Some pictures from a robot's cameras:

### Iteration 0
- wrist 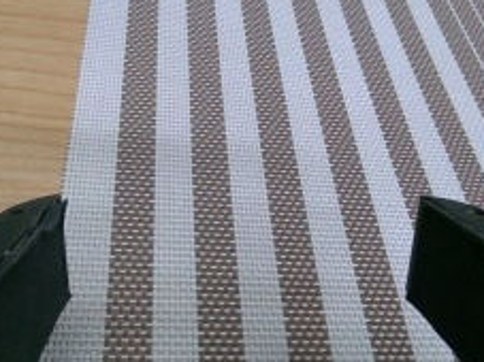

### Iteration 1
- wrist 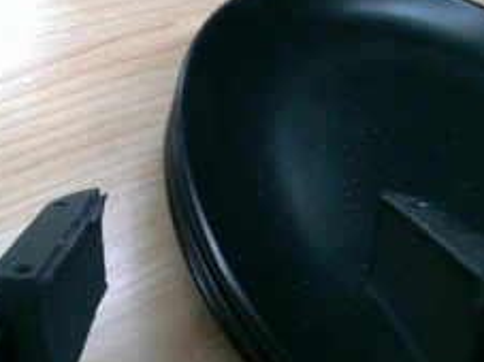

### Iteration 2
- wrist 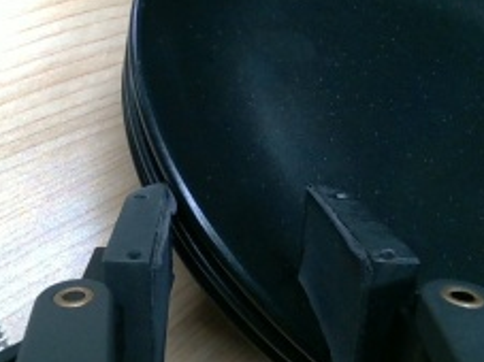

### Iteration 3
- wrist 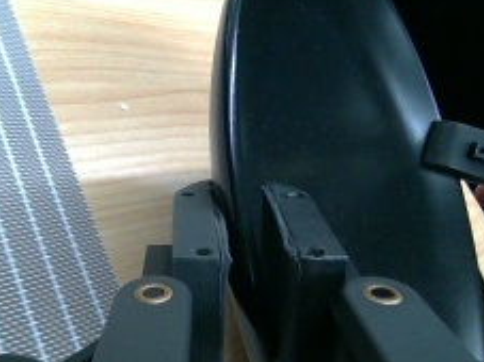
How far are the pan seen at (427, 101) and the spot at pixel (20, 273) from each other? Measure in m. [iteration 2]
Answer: 0.163
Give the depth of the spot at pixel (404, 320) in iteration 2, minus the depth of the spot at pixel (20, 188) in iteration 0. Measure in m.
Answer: -0.051
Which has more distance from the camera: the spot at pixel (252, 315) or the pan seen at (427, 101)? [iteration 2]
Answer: pan seen at (427, 101)
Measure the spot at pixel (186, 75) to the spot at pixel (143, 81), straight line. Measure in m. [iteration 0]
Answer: 0.015
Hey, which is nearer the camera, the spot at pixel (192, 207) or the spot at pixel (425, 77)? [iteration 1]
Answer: spot at pixel (192, 207)
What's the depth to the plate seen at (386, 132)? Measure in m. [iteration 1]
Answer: 0.206
